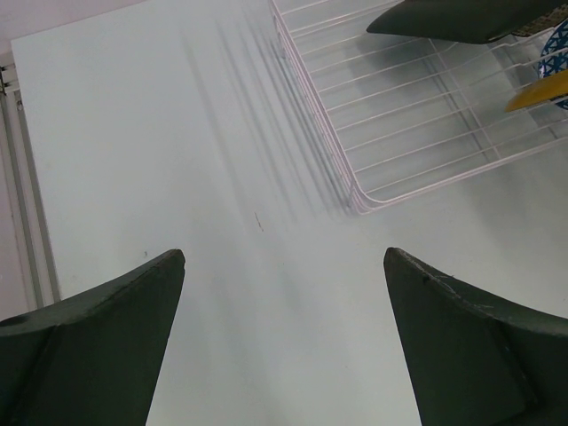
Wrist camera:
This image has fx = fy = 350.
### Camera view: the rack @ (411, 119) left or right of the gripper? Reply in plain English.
Easy: right.

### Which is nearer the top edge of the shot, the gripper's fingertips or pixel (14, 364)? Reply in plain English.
The gripper's fingertips are closer to the top edge than pixel (14, 364).

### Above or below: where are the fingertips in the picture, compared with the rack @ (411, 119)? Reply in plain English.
The fingertips appear below the rack @ (411, 119) in the picture.

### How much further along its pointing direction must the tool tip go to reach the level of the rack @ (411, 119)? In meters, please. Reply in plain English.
Looks like 0.310 m.

